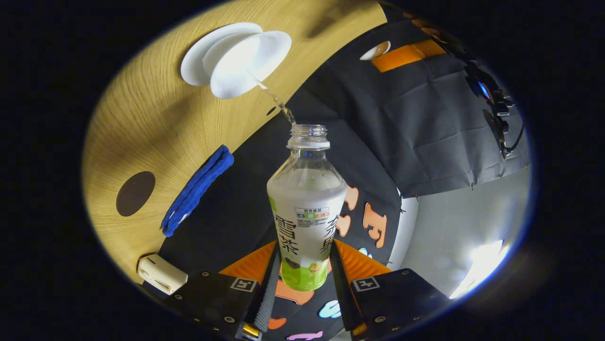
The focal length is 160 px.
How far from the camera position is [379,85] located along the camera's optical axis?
688mm

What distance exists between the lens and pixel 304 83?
67.0 cm

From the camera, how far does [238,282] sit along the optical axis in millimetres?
63

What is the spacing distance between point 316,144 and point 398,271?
11.3 cm

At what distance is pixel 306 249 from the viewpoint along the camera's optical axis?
0.10m

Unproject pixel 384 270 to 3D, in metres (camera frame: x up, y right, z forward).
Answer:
(-0.079, 0.058, 0.077)

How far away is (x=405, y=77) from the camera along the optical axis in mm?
564

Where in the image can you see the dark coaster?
(135, 193)

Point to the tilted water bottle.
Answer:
[306,208]

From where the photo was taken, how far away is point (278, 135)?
0.64m

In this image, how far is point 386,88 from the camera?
695 millimetres

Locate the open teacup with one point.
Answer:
[250, 61]

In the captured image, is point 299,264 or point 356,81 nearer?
point 299,264

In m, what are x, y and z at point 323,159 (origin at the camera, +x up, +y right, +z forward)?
(0.011, 0.013, 0.102)

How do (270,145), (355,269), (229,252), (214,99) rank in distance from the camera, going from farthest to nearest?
(270,145)
(229,252)
(214,99)
(355,269)

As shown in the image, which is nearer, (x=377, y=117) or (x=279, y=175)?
(x=279, y=175)

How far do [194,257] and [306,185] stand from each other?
1.883ft

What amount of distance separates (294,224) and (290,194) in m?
0.03

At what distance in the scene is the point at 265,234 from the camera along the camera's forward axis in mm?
515

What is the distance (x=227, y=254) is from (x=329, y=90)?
3.179ft
